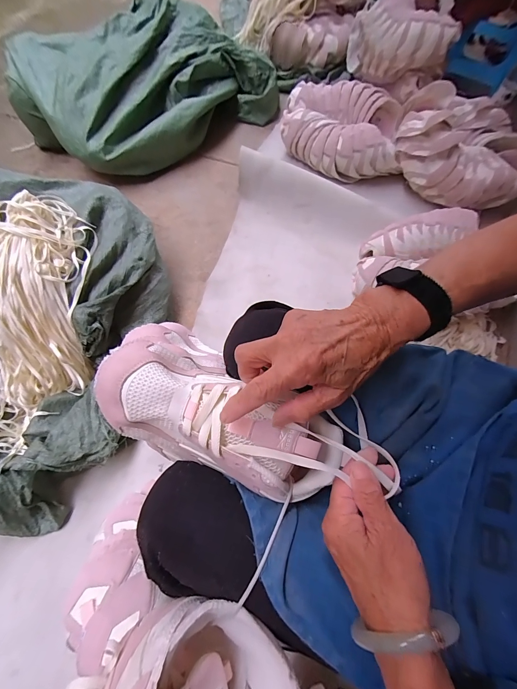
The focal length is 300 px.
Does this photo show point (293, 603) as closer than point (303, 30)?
Yes

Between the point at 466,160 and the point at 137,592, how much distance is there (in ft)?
4.289

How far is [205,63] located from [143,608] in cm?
146.7

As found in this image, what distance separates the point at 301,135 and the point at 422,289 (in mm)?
1041

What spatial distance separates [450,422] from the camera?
315mm

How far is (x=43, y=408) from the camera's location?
0.626m

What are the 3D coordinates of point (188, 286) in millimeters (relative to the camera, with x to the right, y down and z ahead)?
(-205, -166, 884)

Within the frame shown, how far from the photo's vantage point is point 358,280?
2.640 ft

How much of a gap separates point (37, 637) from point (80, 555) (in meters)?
0.146

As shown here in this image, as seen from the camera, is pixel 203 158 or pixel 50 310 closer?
pixel 50 310

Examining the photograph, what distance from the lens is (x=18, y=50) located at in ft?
3.170

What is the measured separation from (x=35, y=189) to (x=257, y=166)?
60.2cm

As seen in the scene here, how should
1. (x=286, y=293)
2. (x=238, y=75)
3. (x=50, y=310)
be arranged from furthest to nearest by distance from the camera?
(x=238, y=75) → (x=286, y=293) → (x=50, y=310)

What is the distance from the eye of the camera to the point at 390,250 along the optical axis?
2.689 feet

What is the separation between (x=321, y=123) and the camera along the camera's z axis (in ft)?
3.384

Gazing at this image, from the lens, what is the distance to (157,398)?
0.255 metres

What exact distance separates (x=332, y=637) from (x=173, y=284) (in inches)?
32.39

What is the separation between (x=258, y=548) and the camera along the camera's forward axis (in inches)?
9.70

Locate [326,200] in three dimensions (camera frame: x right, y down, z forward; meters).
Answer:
(0.207, -0.443, 0.970)

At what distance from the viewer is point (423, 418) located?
30.9 cm

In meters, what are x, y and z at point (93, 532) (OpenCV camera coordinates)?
(-0.359, 0.410, 0.621)

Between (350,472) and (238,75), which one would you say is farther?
(238,75)

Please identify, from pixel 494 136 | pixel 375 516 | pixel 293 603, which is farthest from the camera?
pixel 494 136
